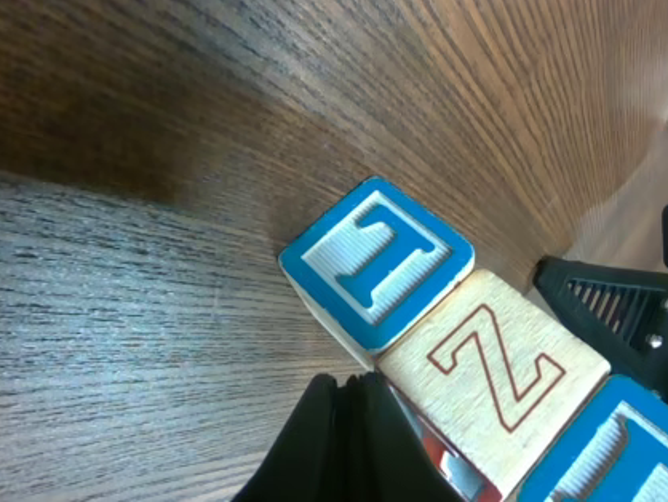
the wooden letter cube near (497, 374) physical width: 2.8 centimetres
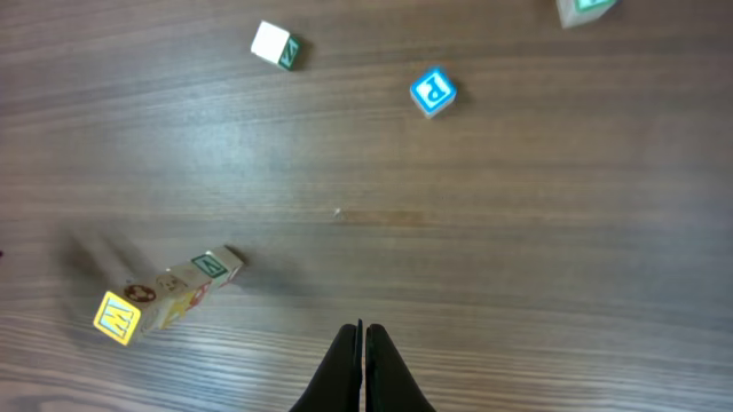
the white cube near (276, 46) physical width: 4.0 centimetres
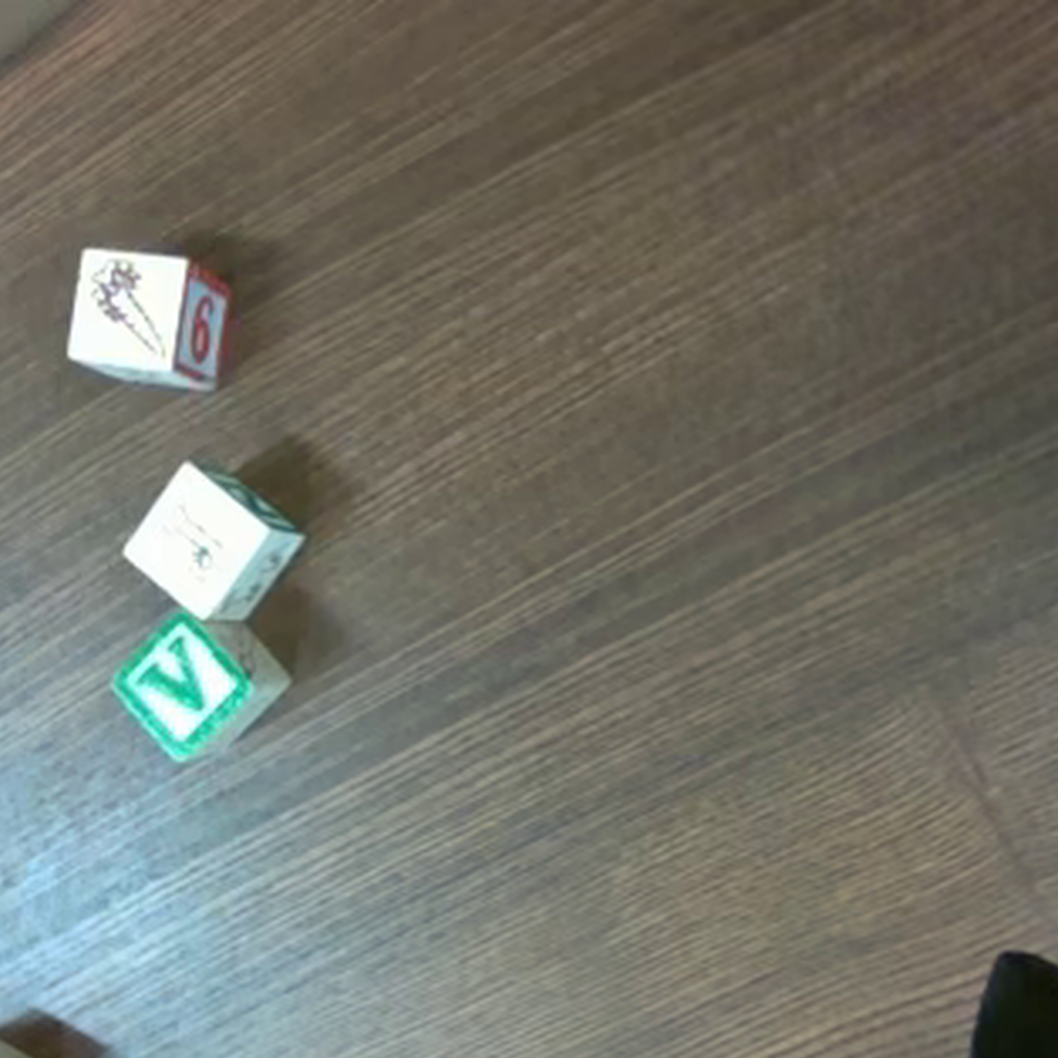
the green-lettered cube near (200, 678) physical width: 3.5 centimetres
